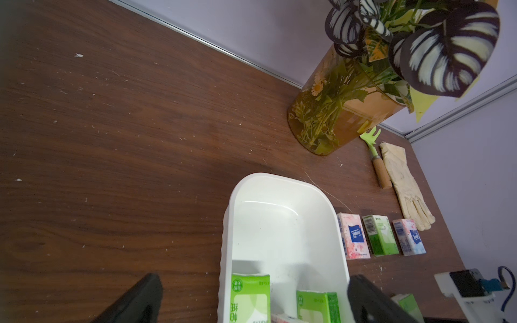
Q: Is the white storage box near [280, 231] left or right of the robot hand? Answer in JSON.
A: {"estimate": "right"}
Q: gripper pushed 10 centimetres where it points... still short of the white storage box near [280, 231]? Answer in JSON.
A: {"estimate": true}
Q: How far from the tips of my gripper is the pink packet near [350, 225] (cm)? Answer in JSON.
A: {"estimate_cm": 29.4}
